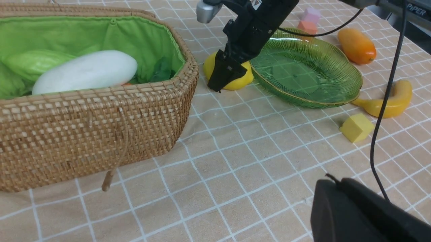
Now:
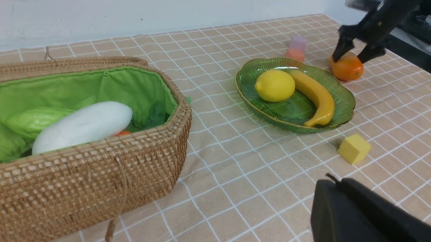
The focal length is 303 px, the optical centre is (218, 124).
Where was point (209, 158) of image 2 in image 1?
[211, 122]
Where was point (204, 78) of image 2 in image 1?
[212, 41]
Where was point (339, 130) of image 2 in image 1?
[343, 109]
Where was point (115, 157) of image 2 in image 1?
[119, 107]
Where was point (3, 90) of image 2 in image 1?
[4, 27]
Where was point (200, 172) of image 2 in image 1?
[200, 134]
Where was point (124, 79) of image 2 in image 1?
[130, 30]
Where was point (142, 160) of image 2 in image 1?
[145, 114]
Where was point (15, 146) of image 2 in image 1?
[14, 87]
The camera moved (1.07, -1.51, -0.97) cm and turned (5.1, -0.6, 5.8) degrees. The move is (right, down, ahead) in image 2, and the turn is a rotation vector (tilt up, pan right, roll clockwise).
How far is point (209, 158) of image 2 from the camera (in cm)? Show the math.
Match in image 1: (211, 122)
Lens distortion: small
With the camera's turn undone = (211, 122) rotated by (-5.1, 0.6, -5.8) degrees = (215, 150)
Parallax in y = 150 - 158 = -8 px, too small to triangulate
Depth: about 51.9 cm
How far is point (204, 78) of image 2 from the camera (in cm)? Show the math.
Match in image 1: (212, 41)
Lens distortion: small
With the camera's turn undone = (212, 41) rotated by (-5.1, 0.6, -5.8) degrees = (208, 70)
Parallax in y = 70 - 78 = -8 px, too small to triangulate
Depth: about 71.6 cm
